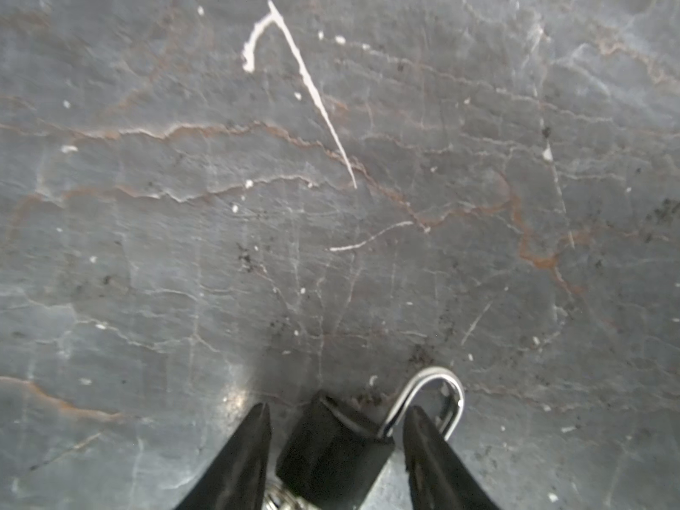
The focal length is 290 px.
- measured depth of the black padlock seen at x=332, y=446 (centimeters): 9
